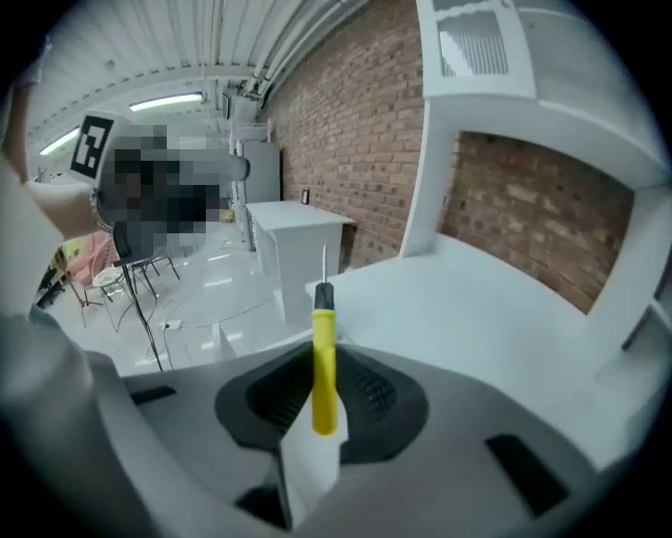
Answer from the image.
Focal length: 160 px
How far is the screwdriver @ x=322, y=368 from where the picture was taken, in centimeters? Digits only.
10.1
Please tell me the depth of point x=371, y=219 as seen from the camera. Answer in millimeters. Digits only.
975
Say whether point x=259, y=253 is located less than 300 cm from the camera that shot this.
yes
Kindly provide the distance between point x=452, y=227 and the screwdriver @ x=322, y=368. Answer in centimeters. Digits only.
77.1
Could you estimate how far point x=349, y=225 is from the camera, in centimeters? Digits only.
116.6
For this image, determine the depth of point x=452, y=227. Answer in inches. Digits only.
23.2
